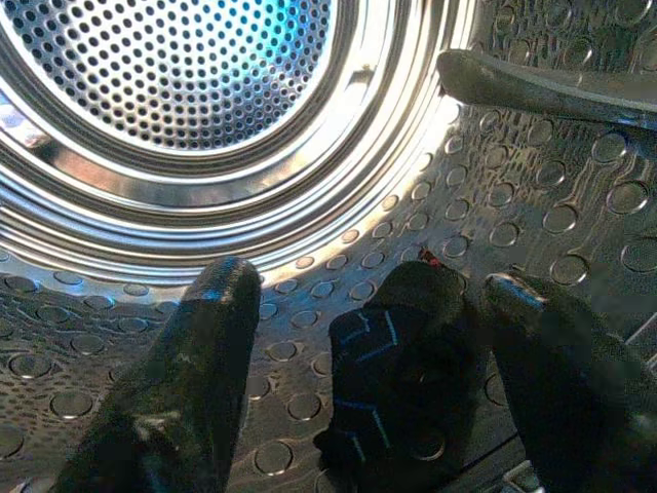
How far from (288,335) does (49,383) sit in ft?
0.582

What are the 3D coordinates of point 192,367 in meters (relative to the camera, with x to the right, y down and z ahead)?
(-0.020, 0.018, 0.061)

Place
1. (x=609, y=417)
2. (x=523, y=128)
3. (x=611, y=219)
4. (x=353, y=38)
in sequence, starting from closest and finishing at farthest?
(x=609, y=417) < (x=611, y=219) < (x=523, y=128) < (x=353, y=38)

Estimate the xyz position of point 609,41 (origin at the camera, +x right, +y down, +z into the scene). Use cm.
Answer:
(19.7, -14.5, 29.8)

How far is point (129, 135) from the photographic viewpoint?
1.559 feet

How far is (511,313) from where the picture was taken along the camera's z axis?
0.276 feet

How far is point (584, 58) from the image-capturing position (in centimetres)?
31.5

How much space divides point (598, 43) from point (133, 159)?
18.13 inches

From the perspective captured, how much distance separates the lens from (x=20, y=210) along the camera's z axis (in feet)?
1.351

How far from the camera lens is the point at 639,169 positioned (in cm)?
25.6

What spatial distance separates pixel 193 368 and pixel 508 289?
0.200 ft

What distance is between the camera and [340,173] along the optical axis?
1.661ft

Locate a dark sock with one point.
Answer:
(395, 375)

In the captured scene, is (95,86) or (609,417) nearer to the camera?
(609,417)

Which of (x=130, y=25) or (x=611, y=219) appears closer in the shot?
(x=611, y=219)

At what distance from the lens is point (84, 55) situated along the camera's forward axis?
43.3cm

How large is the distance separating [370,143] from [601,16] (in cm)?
25.1

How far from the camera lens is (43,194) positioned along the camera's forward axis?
1.412 ft

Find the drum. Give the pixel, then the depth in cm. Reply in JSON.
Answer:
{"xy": [205, 123], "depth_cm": 49.5}
